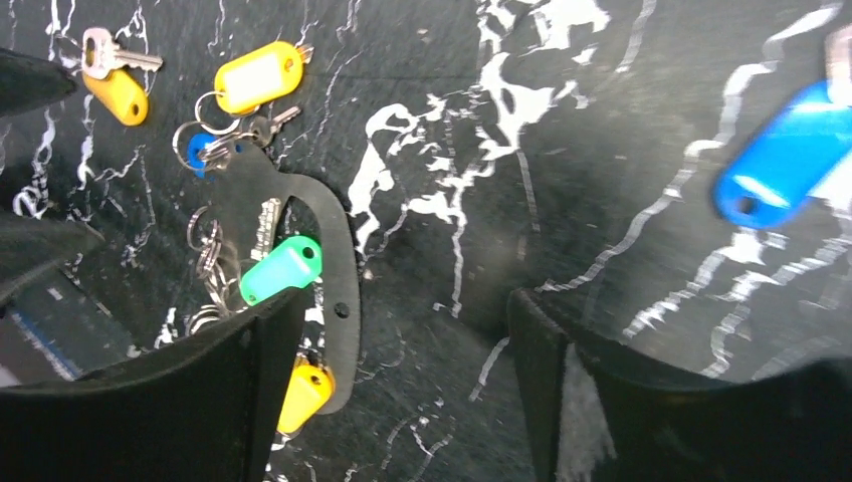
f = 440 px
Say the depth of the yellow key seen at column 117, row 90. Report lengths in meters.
Roughly 0.226m.
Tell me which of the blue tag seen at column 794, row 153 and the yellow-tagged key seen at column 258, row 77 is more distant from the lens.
The yellow-tagged key.
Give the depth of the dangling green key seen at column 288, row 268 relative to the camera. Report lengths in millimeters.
Roughly 204mm.
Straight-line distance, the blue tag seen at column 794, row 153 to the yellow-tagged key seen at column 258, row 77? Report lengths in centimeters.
Roughly 19.9cm.
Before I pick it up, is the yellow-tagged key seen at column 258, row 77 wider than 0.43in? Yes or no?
Yes.
